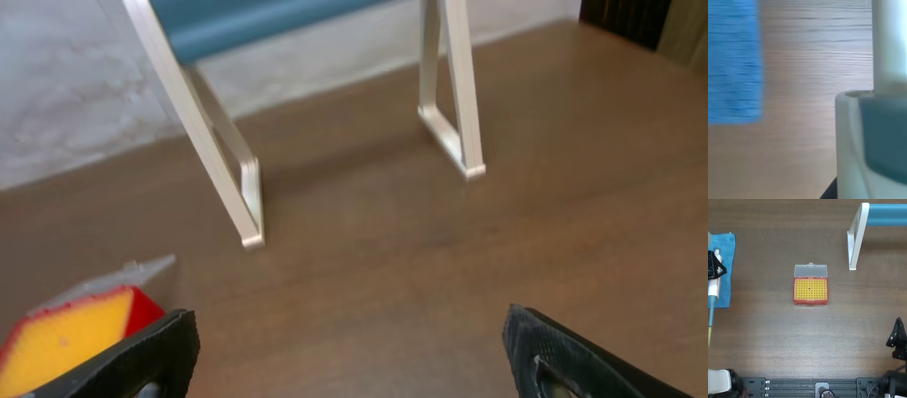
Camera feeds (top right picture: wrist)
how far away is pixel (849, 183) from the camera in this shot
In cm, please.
6 cm
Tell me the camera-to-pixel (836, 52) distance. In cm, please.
31 cm
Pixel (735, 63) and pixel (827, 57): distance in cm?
8 cm
